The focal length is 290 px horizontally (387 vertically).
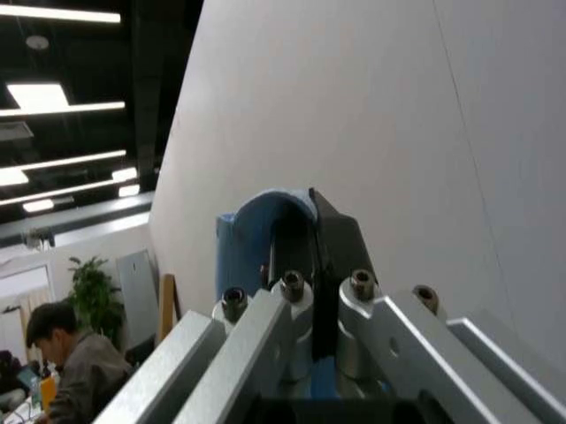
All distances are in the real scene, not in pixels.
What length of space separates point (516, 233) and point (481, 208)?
60mm

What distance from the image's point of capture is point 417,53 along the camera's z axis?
0.579 meters

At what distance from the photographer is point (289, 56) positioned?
0.938 m

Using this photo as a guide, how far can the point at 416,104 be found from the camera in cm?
59.7

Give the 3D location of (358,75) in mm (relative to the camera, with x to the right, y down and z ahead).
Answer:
(196, -260, 714)

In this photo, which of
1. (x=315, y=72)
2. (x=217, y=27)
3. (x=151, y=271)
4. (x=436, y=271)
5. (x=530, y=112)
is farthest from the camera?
(x=151, y=271)

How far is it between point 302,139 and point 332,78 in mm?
192

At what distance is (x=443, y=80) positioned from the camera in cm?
54.6

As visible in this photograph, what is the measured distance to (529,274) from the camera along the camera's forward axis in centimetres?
47.5

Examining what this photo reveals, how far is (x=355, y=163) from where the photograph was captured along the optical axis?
2.517ft

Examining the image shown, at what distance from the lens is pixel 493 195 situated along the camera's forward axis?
0.502 metres

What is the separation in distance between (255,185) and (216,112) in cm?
47.5

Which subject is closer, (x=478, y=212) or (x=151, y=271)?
(x=478, y=212)

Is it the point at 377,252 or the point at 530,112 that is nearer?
the point at 530,112

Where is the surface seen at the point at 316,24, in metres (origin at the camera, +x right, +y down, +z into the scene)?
(0.103, -0.406, 0.813)

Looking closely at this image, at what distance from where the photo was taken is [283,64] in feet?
3.194

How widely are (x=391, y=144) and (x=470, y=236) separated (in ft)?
0.726

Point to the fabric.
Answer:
[256,233]
